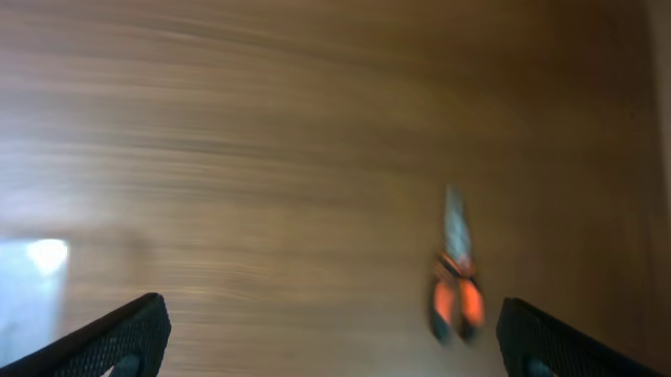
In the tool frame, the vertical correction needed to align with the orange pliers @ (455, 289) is 19.2cm down.
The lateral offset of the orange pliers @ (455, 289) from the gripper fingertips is 13.7cm right.
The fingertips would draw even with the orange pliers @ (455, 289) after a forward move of 22.9cm.
